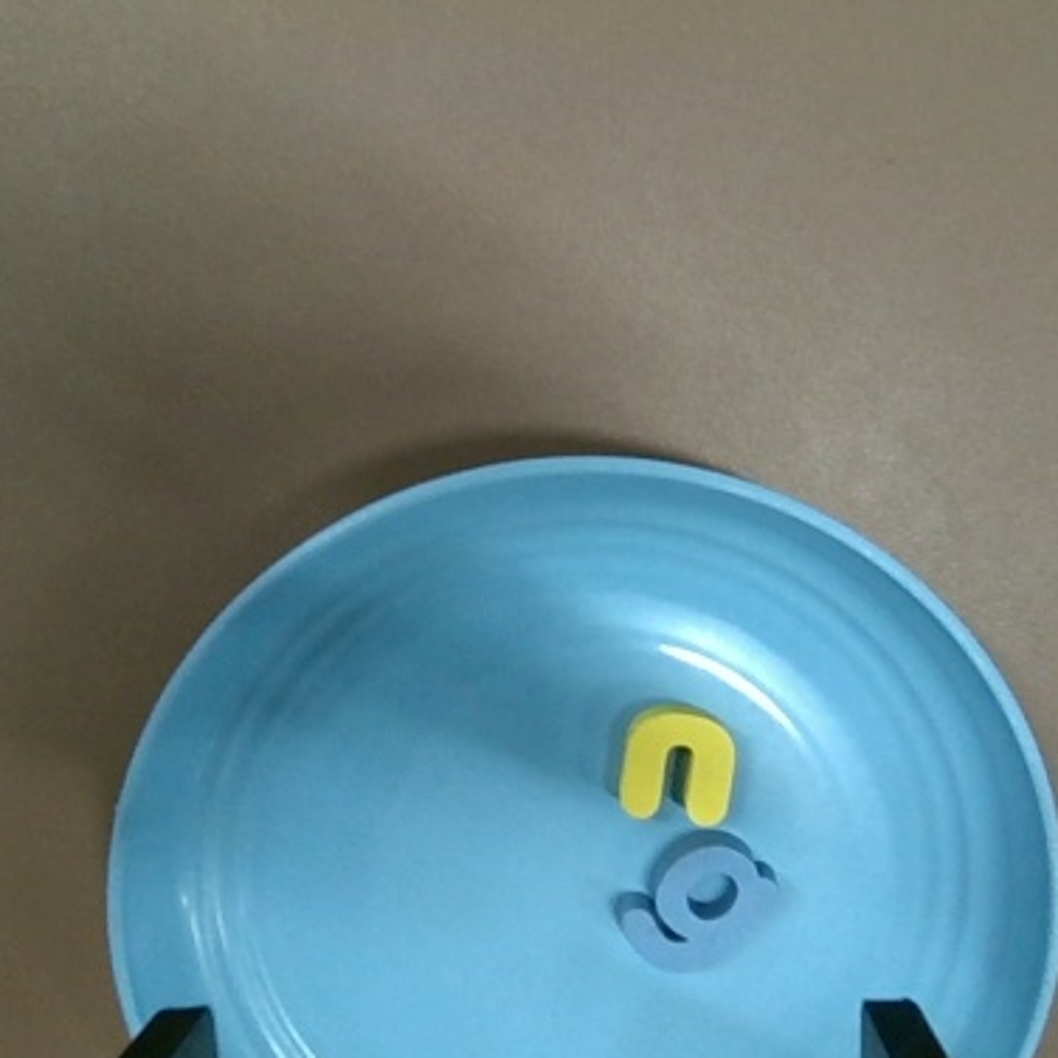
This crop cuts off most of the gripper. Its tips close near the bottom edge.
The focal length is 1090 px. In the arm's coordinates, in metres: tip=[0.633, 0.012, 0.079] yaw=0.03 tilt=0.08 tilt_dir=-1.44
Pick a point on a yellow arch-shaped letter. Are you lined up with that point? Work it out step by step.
Yellow arch-shaped letter: at (679, 727)
Spot straight below the gripper: (558, 825)
Offset right in the picture ≈ 0.026 m
Offset up in the picture ≈ 0.023 m
Picture right, in the arm's axes = (cos(yaw), sin(yaw)) = (cos(0.03), sin(0.03)) = (1.000, 0.030)
Picture up, in the arm's axes = (-sin(yaw), cos(yaw)) = (-0.030, 1.000)
Move = offset right * picture right + offset up * picture up = 0.026 * (1.000, 0.030) + 0.023 * (-0.030, 1.000) = (0.025, 0.024) m
Goal = tip + move = (0.633, 0.012) + (0.025, 0.024) = (0.658, 0.036) m
Length of the move = sqrt(0.025^2 + 0.024^2) = 0.035 m
Lined up (within 0.02 m)? 0.035 >= 0.02, so no
